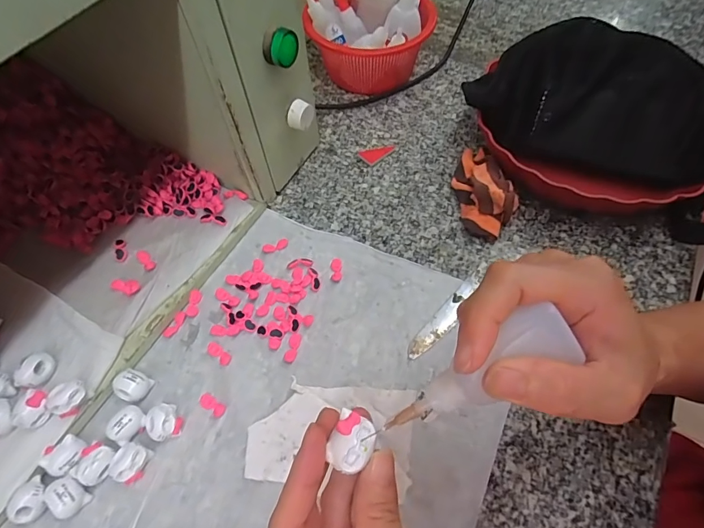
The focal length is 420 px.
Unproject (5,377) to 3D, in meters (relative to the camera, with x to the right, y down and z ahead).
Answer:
(-0.256, 0.084, 0.322)

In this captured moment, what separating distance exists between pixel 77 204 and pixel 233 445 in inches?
10.77

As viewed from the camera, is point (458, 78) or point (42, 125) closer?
point (42, 125)

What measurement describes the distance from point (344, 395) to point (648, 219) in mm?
342

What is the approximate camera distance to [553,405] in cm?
15.9

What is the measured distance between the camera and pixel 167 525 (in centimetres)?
29.2

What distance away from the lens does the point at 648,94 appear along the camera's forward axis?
1.290 ft

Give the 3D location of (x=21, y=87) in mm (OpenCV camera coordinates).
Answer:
(-316, -169, 417)

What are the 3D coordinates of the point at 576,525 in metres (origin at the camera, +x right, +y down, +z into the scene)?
(0.153, 0.178, 0.282)

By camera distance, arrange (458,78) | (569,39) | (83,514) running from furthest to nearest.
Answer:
(458,78) → (569,39) → (83,514)

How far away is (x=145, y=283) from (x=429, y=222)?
0.875 ft

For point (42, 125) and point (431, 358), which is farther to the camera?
point (42, 125)

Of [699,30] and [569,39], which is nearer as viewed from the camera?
[569,39]

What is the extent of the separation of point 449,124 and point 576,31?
5.85 inches

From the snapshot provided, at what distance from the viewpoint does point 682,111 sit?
0.387 metres

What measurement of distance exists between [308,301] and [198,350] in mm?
100

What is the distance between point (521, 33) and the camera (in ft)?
1.914

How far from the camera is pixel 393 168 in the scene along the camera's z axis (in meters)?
0.457

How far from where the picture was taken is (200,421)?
0.328m

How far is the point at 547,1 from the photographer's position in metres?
0.617

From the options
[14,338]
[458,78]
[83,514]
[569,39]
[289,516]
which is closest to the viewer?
[289,516]

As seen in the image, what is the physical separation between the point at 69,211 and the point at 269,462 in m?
0.300

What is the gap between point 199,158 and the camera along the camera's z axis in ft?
1.378
